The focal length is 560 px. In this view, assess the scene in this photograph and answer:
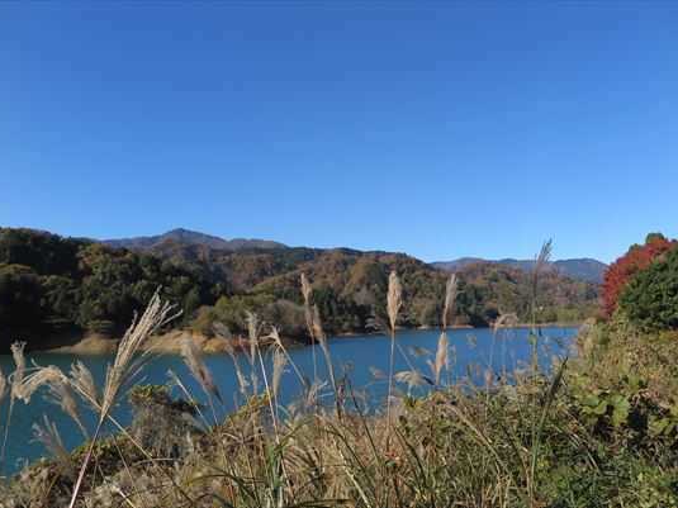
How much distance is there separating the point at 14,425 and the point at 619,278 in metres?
20.6

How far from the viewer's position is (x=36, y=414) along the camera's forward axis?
15019 millimetres

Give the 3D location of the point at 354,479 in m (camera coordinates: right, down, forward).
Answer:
(0.04, 0.61, 1.51)

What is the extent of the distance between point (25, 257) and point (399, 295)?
205 ft

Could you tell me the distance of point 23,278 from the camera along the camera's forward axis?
1788 inches

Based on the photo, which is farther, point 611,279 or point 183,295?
point 183,295

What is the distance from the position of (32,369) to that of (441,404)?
151cm

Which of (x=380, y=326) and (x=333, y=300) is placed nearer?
(x=380, y=326)

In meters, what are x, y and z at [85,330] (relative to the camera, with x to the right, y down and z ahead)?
(-20.43, 6.14, 45.47)

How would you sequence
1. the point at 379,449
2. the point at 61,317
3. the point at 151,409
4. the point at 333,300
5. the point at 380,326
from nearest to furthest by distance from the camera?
the point at 379,449, the point at 380,326, the point at 151,409, the point at 61,317, the point at 333,300

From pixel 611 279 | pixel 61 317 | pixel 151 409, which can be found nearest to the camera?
pixel 151 409

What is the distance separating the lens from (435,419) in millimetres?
2476

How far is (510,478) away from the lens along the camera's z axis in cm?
151

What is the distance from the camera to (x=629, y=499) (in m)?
2.08

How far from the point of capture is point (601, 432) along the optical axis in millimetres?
2987

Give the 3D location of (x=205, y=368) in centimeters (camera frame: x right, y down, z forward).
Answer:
(-46, 39, 193)

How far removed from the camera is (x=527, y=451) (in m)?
2.02

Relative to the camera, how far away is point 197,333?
39200mm

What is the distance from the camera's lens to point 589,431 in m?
2.88

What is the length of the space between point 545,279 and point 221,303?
46.3 metres

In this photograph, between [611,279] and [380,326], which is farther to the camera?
[611,279]

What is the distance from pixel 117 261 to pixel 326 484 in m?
57.6

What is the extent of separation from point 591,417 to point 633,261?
20.8 meters
